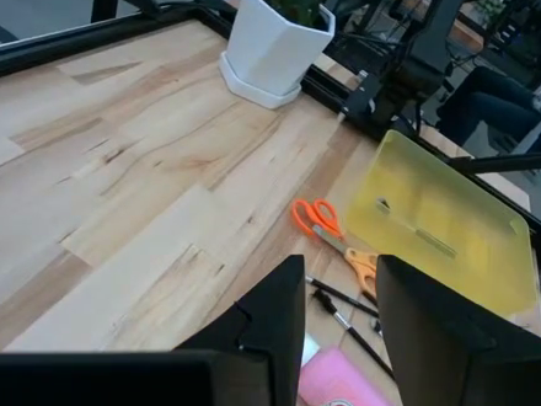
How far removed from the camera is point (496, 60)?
1971 millimetres

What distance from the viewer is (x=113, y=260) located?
361 mm

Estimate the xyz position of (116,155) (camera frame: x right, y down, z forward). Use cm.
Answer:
(-16.2, -5.0, 44.0)

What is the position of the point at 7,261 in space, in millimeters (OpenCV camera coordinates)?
(-202, 45, 327)

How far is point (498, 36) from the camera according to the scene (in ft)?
6.084

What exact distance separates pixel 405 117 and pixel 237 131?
0.313 metres

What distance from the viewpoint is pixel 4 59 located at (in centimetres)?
44.7

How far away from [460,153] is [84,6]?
2215 millimetres

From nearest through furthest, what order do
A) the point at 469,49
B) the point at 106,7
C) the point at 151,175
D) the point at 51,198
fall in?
the point at 51,198, the point at 151,175, the point at 106,7, the point at 469,49

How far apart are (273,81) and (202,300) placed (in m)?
0.352

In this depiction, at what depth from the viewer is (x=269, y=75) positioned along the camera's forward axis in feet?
1.891

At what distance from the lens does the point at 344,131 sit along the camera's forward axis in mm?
660

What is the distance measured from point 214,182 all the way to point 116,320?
0.193 m

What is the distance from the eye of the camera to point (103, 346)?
1.021 ft

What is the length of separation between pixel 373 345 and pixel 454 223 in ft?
0.973

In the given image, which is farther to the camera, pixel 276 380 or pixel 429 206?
pixel 429 206

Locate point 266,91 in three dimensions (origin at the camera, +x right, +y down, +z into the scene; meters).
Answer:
(-0.005, -0.166, 0.598)

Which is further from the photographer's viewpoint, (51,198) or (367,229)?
(367,229)

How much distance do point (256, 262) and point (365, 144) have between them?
1.110ft

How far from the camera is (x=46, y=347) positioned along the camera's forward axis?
0.297 metres

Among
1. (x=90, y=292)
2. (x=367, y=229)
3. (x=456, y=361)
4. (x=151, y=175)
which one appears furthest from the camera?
(x=367, y=229)

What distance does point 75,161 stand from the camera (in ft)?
1.362

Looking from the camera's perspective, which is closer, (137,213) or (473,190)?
(137,213)
